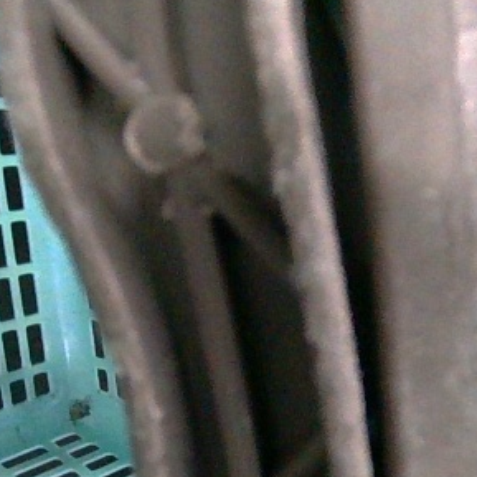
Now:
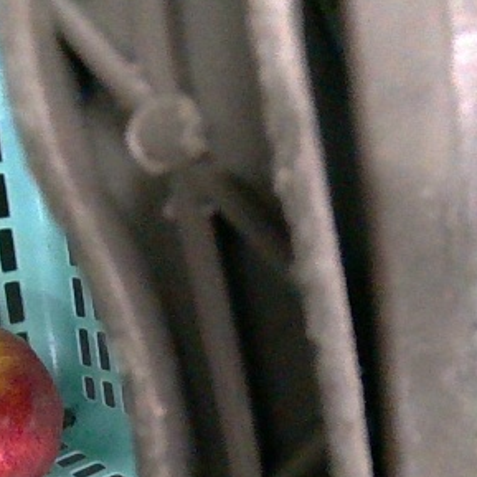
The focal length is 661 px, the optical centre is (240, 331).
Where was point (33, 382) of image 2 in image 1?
moved
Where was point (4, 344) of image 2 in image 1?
moved
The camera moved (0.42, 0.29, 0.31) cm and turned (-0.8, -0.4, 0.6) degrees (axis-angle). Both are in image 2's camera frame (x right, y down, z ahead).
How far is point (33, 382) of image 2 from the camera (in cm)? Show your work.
Match in image 1: it moved, so can't triangulate
Depth ≈ 27.1 cm
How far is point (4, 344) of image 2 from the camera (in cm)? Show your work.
Match in image 1: it moved, so can't triangulate
Depth ≈ 26.9 cm
